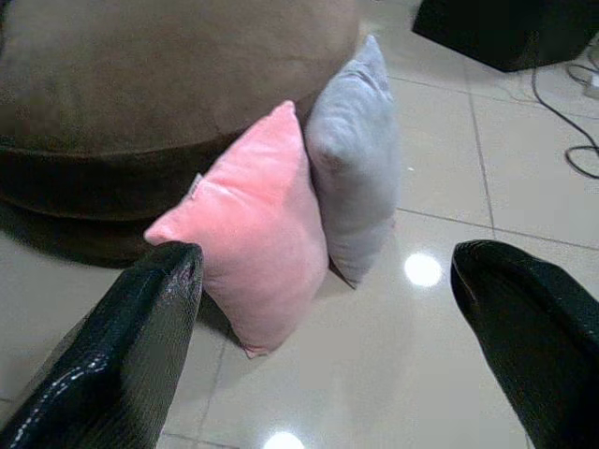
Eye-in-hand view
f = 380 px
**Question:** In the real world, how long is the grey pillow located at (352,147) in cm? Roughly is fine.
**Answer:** 38

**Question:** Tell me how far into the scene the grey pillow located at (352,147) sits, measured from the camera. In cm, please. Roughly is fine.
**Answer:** 52

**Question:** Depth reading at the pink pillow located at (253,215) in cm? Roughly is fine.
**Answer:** 49

